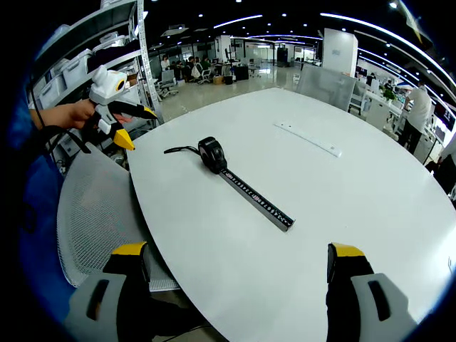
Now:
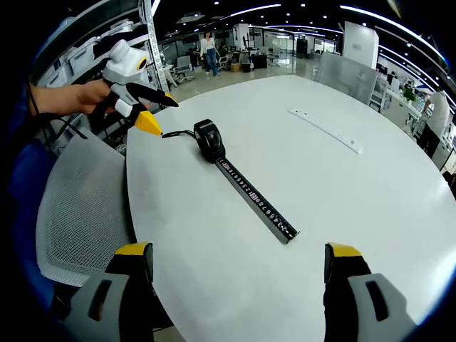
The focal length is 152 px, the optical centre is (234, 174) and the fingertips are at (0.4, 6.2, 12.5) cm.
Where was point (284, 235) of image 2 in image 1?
[283, 225]
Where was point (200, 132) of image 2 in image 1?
[206, 148]
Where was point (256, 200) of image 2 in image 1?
[258, 200]
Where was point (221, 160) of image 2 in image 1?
[224, 171]
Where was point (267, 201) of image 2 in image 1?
[267, 200]
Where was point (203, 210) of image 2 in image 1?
[215, 213]
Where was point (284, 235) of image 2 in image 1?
[284, 224]
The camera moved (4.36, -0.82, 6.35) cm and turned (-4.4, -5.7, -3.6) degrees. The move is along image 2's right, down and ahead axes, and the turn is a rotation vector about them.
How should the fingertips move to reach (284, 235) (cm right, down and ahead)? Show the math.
Match in image 1: (283, 225)
Lens distortion: small
With the camera's turn undone = (283, 225) rotated by (4.4, 5.7, 3.6) degrees = (296, 217)
Shift in y = 217 - 235 = -18 px
Pixels from centre = 217 - 174 = 43 px
Depth = (focal length * move down - pixels from centre * move ahead) / shift = (152 * (-0.82) - 43 * 6.35) / (-18) = (-124.64 - 273.05) / (-18) = -397.69 / (-18) = 22.1 cm
Right of the camera ≈ 8.0 cm
Down from the camera ≈ 9.9 cm
Offset = (right, down, depth) - fingertips = (8.0, 9.9, 22.1) - (0.4, 6.2, 12.5) = (7.6, 3.7, 9.6) cm
Is that point where the fingertips would close? no
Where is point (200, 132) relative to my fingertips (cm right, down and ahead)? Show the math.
Match in image 1: (206, 148)
Lens distortion: small
With the camera's turn undone = (206, 148) rotated by (4.4, 5.7, 3.6) degrees = (223, 135)
Shift in x = 223 - 200 = 23 px
Pixels from centre = 223 - 234 = -11 px
Depth = (focal length * move right - pixels from centre * move ahead) / shift = (152 * 4.36 - (-11) * 6.35) / 23 = (662.72 - (-69.85)) / 23 = 732.57 / 23 = 31.9 cm
Right of the camera ≈ -7.4 cm
Down from the camera ≈ -9.2 cm
Offset = (right, down, depth) - fingertips = (-7.4, -9.2, 31.9) - (0.4, 6.2, 12.5) = (-7.8, -15.4, 19.4) cm
Is that point where the fingertips would close? no
